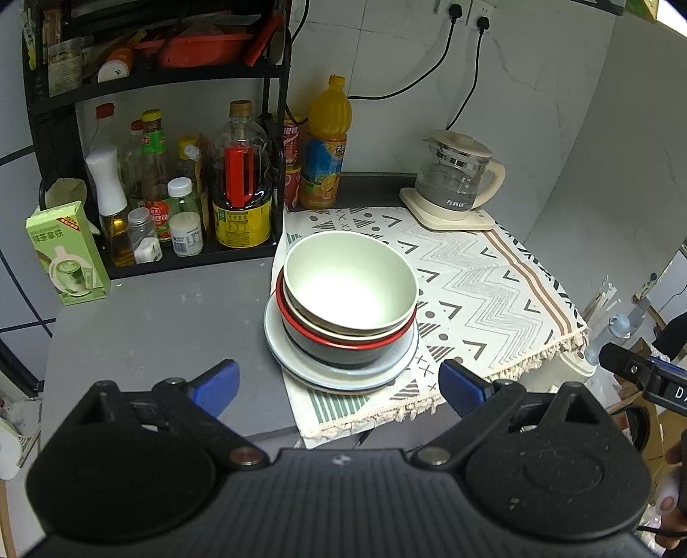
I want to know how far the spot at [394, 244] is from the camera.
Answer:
It's 62.4 centimetres away.
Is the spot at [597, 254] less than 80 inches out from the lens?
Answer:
Yes
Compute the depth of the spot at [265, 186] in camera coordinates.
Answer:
That's 47.5 centimetres.
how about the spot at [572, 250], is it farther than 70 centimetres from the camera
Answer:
Yes
